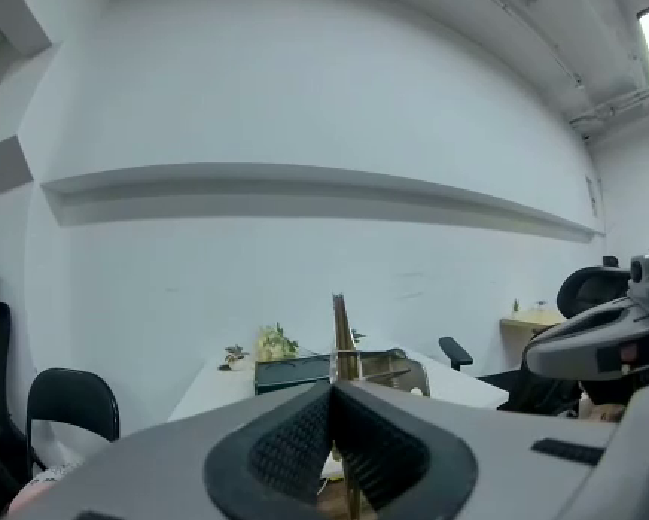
1. How far is it from the container near (293, 373) over to pixel (384, 233)? (in centimeters) Tell me briefly.
Roughly 73.6 cm in a straight line.
2. Along the viewing direction, how far away is the container near (293, 373)? (in centimeters) Answer in a sentence.
It's about 53.6 cm away.
3. How far is pixel (453, 231) to pixel (459, 206)? (in centimeters) Tell me briefly.
Just about 17.2 cm.
4. what is distance of pixel (279, 124) to the camera
(in centimeters) Tell me briefly.
About 77.0 cm.
5. How far would I have to move to get from pixel (483, 264) to pixel (255, 264) in a straight line? (in centimeters) Tell me briefly.
~127.6 cm
6. Pixel (279, 124) and pixel (527, 277): distance? (in centimeters) Answer in a sentence.
It's about 190.2 cm.
7. Figure out the depth difference between pixel (527, 277) and the closer pixel (384, 233)
(in centimeters) Answer in a sentence.
My estimate is 31.6 cm.
